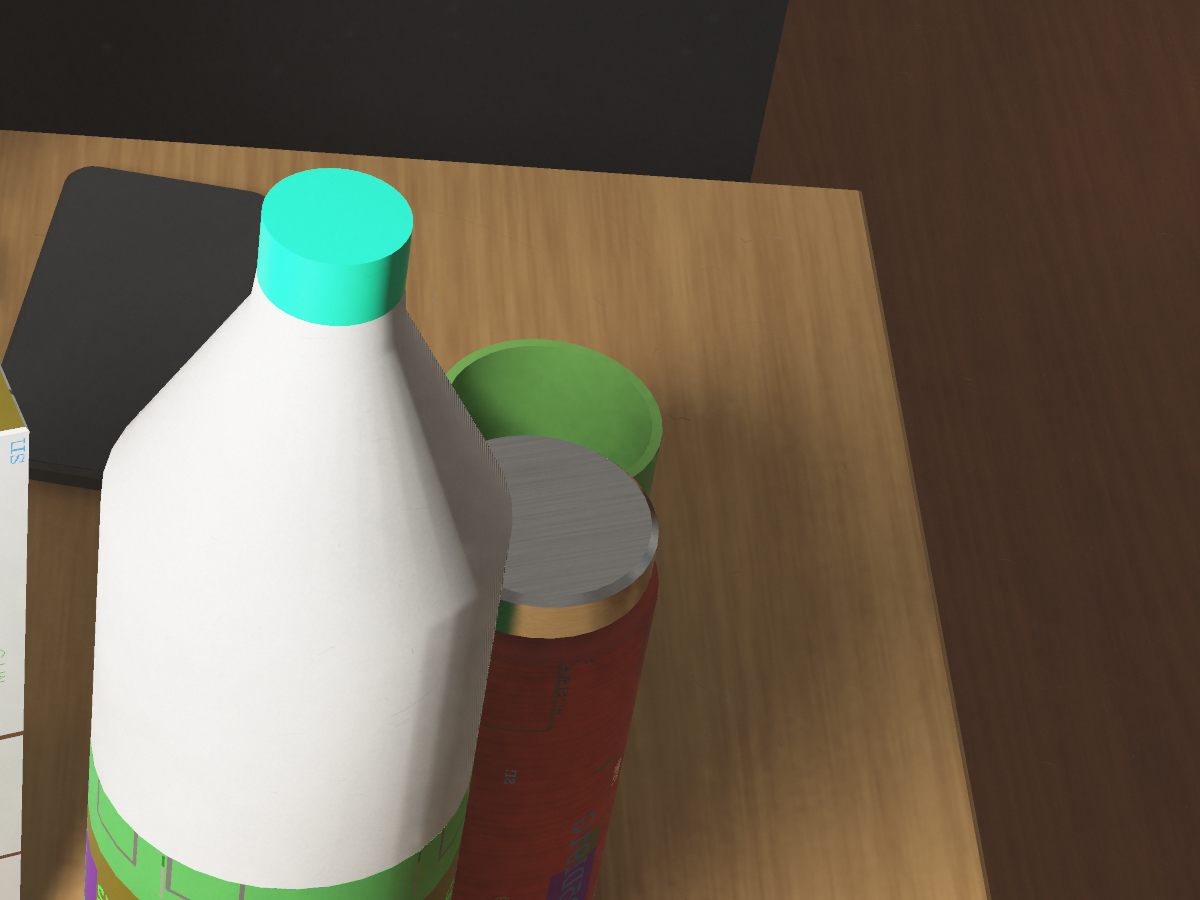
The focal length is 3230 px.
**Tell me which of the phone located at (x=122, y=307) and the point at (x=889, y=46) is more distant from the lens.**
point at (x=889, y=46)

**Compare the depth of the point at (x=1179, y=647) and the bottle located at (x=296, y=588); which is closer to the camera?**
bottle located at (x=296, y=588)

**How far is it from the bottle located at (x=296, y=588) over to the phone located at (x=122, y=307), in mm?**
427

**How far are the point at (x=889, y=46) and the point at (x=1179, y=647) from each other, in mm?**
616

